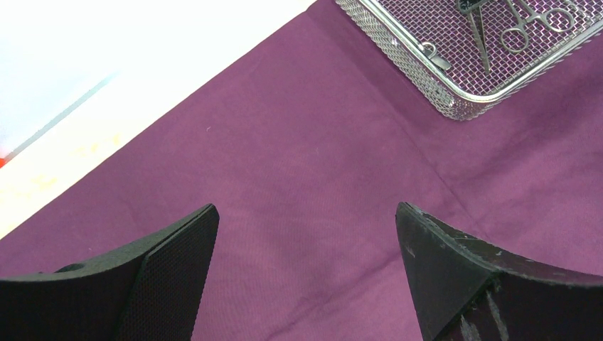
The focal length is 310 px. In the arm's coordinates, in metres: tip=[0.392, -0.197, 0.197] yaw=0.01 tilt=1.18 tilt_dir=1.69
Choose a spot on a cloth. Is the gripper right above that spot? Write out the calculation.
Cloth: at (308, 141)
Going straight down, the gripper lands at: (348, 238)
Gap right in the image ≈ -0.040 m
Gap up in the image ≈ 0.105 m
Image right, in the arm's axes = (cos(yaw), sin(yaw)) = (cos(0.01), sin(0.01)) = (1.000, 0.010)
Image up, in the arm's axes = (-sin(yaw), cos(yaw)) = (-0.010, 1.000)
Move = gap right × image right + gap up × image up = -0.040 × (1.000, 0.010) + 0.105 × (-0.010, 1.000) = (-0.041, 0.105) m
Target = tip + move = (0.392, -0.197) + (-0.041, 0.105) = (0.351, -0.092) m
Length of the move = √((-0.041)² + 0.105²) = 0.113 m
Lined up (within 0.02 m)? 0.113 ≥ 0.02, so no
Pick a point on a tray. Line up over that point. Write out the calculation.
Tray: at (419, 17)
Going straight down, the gripper lands at: (348, 238)
Gap right in the image ≈ 0.091 m
Gap up in the image ≈ 0.240 m
Image right, in the arm's axes = (cos(yaw), sin(yaw)) = (cos(0.01), sin(0.01)) = (1.000, 0.010)
Image up, in the arm's axes = (-sin(yaw), cos(yaw)) = (-0.010, 1.000)
Move = gap right × image right + gap up × image up = 0.091 × (1.000, 0.010) + 0.240 × (-0.010, 1.000) = (0.089, 0.241) m
Target = tip + move = (0.392, -0.197) + (0.089, 0.241) = (0.481, 0.044) m
Length of the move = √(0.089² + 0.241²) = 0.257 m
Lined up before moving (within 0.02 m)? 0.257 ≥ 0.02, so no
